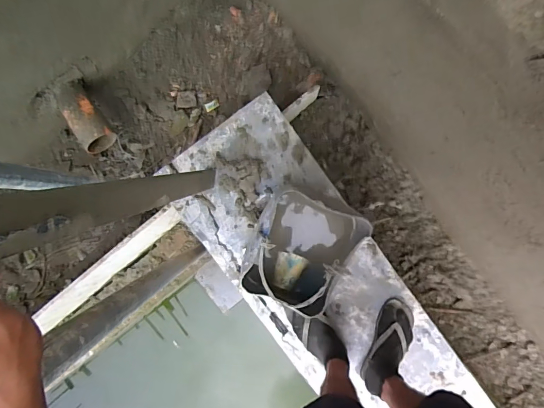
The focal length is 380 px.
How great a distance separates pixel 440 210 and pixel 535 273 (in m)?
0.354

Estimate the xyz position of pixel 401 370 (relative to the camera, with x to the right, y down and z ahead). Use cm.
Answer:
(38.2, 49.4, 116.1)

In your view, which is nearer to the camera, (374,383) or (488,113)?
(488,113)

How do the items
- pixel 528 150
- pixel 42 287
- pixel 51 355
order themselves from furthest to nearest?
pixel 42 287, pixel 528 150, pixel 51 355

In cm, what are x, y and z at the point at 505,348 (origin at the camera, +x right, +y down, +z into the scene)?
(81.2, 50.7, 139.7)

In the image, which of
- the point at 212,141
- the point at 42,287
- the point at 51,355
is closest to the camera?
the point at 51,355

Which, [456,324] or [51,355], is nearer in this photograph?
[51,355]

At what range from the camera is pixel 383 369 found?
1077 millimetres

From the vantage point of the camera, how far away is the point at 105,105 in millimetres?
1391

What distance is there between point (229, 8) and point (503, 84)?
0.978 metres

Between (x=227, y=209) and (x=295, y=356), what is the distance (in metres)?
0.487

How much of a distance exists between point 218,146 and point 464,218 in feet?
2.464

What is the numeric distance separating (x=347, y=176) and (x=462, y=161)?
0.451m

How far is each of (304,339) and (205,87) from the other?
892 millimetres

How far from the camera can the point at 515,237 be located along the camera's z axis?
0.959 m

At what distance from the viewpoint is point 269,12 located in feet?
4.276

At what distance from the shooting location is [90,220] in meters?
0.436

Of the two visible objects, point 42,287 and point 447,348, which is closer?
point 447,348

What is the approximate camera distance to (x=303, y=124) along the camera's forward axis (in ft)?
4.155

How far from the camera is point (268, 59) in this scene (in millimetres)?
1317

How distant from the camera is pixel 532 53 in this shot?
55.0 centimetres

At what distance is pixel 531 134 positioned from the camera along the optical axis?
665 mm

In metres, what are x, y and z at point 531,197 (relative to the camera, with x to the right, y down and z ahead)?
(0.512, -0.013, 0.800)
